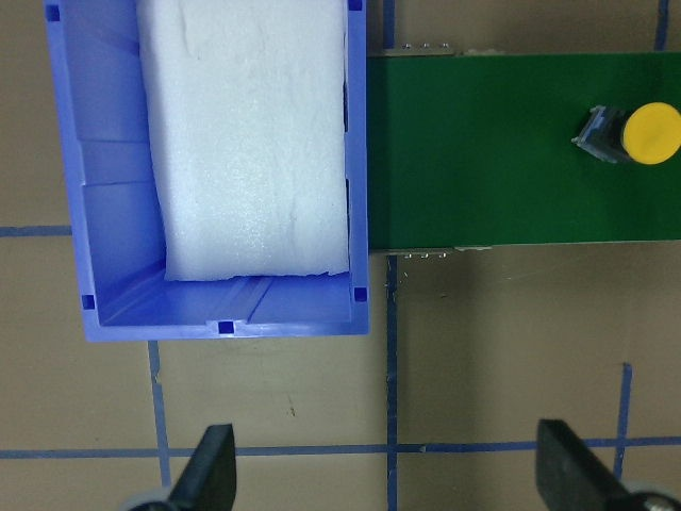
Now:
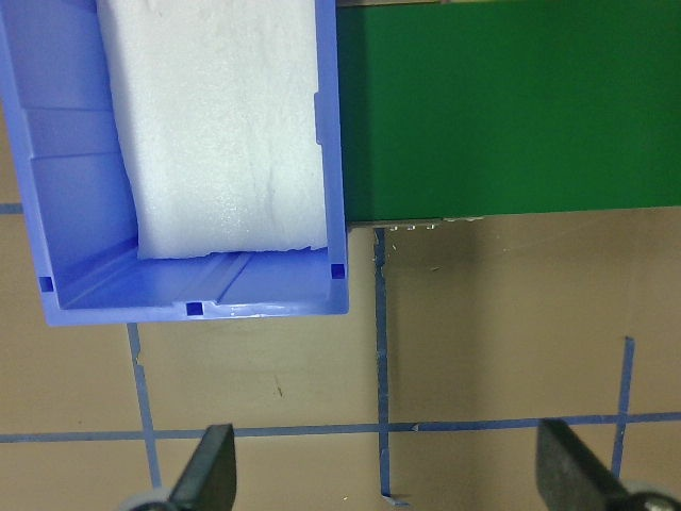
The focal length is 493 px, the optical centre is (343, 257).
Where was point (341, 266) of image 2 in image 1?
[363, 290]
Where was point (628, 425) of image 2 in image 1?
[627, 448]
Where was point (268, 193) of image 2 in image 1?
[291, 221]
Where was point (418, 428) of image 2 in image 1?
[425, 449]
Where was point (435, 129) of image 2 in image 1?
[448, 166]
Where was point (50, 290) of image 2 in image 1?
[91, 307]
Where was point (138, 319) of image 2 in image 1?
[171, 337]
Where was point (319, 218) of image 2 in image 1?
[337, 245]
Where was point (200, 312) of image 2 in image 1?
[231, 330]
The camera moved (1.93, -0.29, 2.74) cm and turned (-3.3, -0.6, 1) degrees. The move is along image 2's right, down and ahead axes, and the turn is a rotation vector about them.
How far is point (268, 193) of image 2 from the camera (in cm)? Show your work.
Match in image 1: (291, 221)
Lens distortion: small
Without the rotation = (291, 221) rotated by (3.3, 0.6, -1) degrees = (295, 193)
Shift in x = 295 - 268 = 27 px
Pixels from centre = 295 - 343 = -48 px
Depth = (focal length · move right - pixels from centre · move ahead) / shift = (493 · 1.93 - (-48) · 2.74) / 27 = (951.49 - (-131.52)) / 27 = 1083.01 / 27 = 40.1 cm
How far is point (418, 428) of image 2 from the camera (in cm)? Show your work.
Match in image 1: (425, 449)
Lens distortion: small
Without the rotation = (425, 449) rotated by (3.3, 0.6, -1) degrees = (432, 416)
Shift in x = 432 - 418 = 14 px
Pixels from centre = 432 - 343 = 89 px
Depth = (focal length · move right - pixels from centre · move ahead) / shift = (493 · 1.93 - 89 · 2.74) / 14 = (951.49 - 243.86) / 14 = 707.63 / 14 = 50.5 cm
